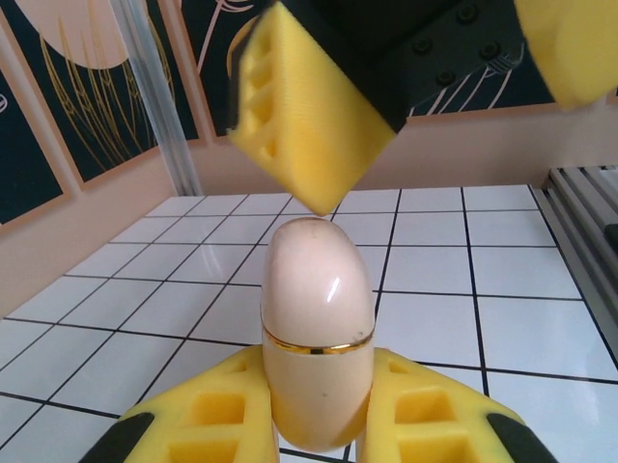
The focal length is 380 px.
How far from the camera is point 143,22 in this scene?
72.1 centimetres

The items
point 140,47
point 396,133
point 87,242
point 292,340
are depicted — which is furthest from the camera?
point 140,47

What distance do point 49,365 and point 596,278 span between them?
603 millimetres

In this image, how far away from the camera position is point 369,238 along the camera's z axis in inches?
21.47

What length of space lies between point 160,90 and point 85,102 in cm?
16.7

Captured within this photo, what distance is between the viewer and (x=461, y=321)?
0.38 metres

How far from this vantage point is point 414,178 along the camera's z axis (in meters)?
0.72

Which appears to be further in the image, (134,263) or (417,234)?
(134,263)

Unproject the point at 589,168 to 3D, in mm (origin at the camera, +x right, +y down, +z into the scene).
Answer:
(468, -108, 627)

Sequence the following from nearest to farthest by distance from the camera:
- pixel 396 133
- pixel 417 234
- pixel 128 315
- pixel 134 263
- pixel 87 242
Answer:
pixel 396 133 → pixel 128 315 → pixel 417 234 → pixel 134 263 → pixel 87 242

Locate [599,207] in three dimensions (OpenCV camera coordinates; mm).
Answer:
(398, -35, 516)

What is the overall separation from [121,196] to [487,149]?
0.67 m

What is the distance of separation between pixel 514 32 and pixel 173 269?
1.723 feet

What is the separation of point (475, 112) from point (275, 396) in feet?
2.25

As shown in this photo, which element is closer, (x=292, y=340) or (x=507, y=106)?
(x=292, y=340)

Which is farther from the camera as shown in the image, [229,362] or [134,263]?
[134,263]

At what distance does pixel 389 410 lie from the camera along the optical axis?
6.3cm

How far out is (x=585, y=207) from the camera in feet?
1.76

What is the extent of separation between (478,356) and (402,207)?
31.7 centimetres

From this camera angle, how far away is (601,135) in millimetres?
606

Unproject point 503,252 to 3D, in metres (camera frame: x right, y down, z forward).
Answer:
(0.240, 0.023, 0.464)

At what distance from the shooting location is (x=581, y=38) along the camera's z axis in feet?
0.17

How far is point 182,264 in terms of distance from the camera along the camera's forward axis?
0.57 m
